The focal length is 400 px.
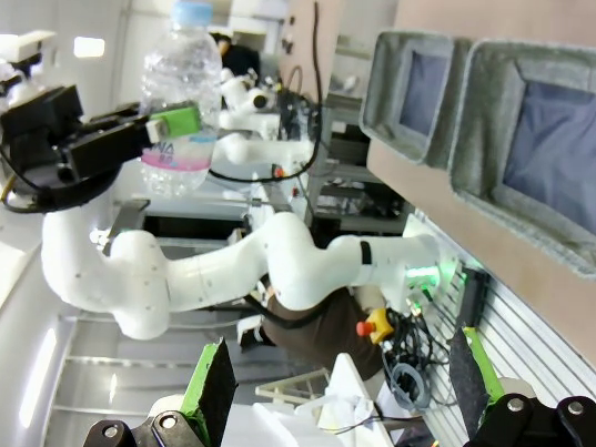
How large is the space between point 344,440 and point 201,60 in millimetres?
1032

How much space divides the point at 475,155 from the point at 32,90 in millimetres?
541

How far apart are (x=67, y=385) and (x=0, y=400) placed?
3.332 ft

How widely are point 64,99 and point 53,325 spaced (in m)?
3.702

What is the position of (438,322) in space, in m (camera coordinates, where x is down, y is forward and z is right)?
(0.222, 0.863, 0.317)

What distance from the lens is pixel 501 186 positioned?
20.78 inches

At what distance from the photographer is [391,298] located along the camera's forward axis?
939 millimetres

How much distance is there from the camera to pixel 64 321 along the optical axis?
3450 mm

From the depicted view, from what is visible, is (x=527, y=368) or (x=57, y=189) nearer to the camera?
(x=57, y=189)

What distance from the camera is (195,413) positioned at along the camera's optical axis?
0.111 metres

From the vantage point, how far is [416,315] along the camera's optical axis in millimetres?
888

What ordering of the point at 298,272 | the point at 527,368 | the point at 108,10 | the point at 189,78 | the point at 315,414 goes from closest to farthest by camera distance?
the point at 189,78 → the point at 527,368 → the point at 298,272 → the point at 315,414 → the point at 108,10

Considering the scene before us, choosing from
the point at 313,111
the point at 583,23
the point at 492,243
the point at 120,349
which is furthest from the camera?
the point at 120,349

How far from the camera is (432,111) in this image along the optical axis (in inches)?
28.13

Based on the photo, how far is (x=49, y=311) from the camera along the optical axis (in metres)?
3.150

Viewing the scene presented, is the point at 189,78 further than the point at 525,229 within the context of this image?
No

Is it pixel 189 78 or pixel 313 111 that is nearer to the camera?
pixel 189 78

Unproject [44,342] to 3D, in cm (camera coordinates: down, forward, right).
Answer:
(100.4, 297.3, -222.5)

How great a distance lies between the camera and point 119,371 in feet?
11.270

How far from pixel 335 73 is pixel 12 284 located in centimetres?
259.0

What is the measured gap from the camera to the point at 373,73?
2.664 feet

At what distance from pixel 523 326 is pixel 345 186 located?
1.630 m

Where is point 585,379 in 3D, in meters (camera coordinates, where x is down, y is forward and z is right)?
(0.241, 0.488, 0.447)
